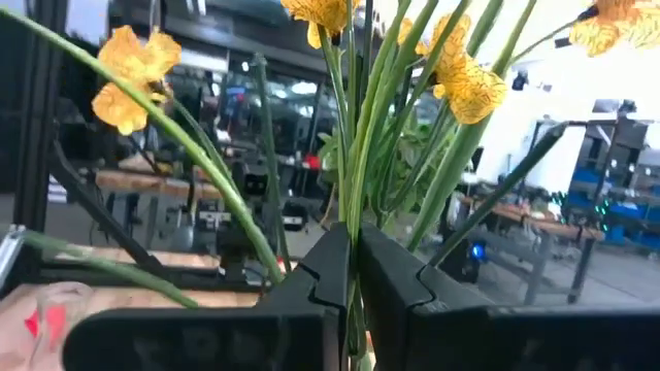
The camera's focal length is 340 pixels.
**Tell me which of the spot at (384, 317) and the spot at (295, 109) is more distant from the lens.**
the spot at (295, 109)

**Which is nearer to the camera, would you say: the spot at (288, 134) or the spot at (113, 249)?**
the spot at (113, 249)

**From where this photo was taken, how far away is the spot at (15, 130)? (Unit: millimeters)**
551 mm

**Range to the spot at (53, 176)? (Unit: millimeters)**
583 mm

